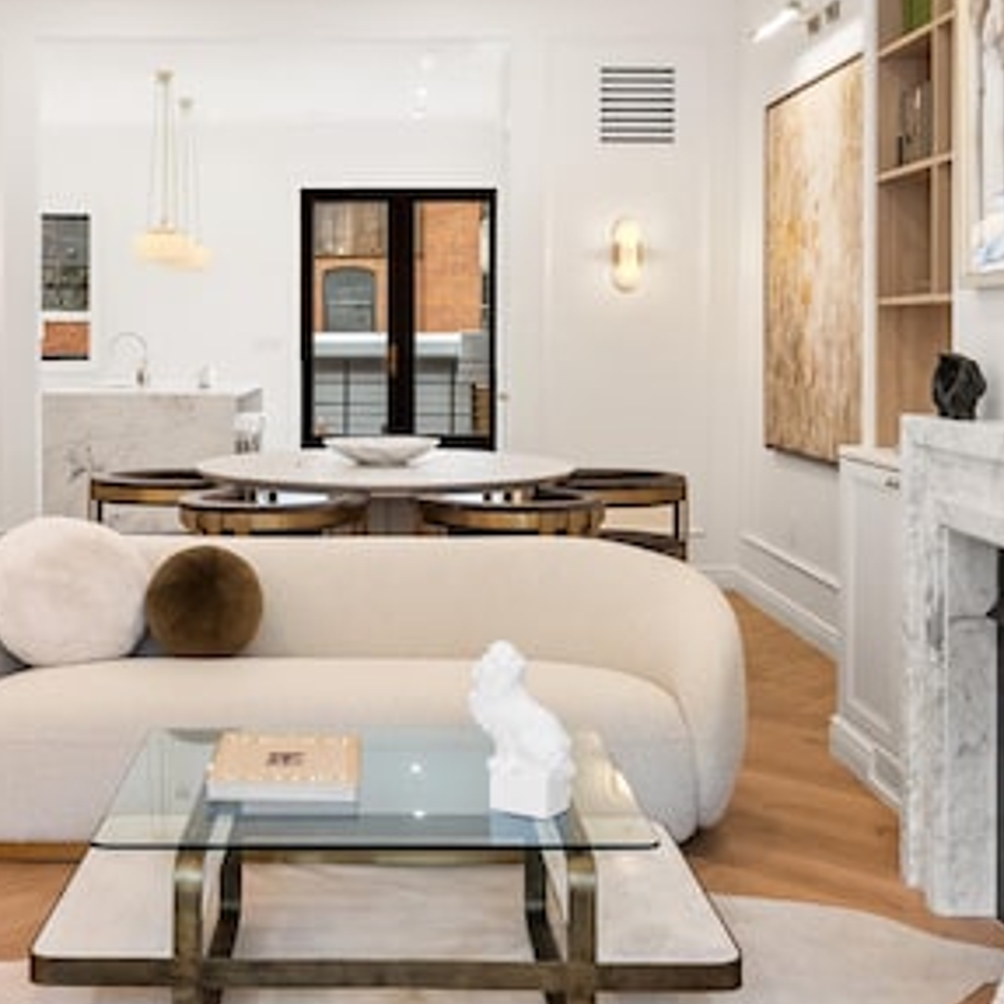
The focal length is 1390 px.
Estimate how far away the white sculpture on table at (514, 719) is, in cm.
245.3
